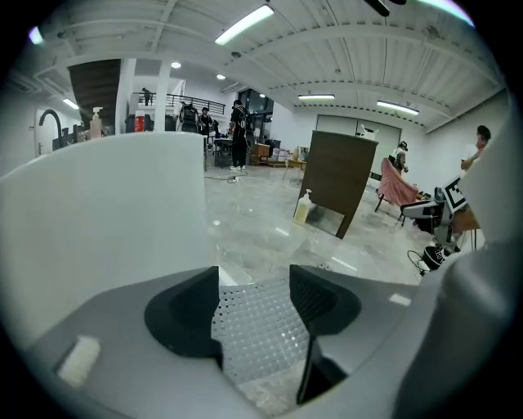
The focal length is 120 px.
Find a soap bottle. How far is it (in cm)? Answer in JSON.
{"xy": [304, 203], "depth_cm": 94.0}
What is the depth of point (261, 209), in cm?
122.5
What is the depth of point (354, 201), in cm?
75.8
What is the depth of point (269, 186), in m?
1.985
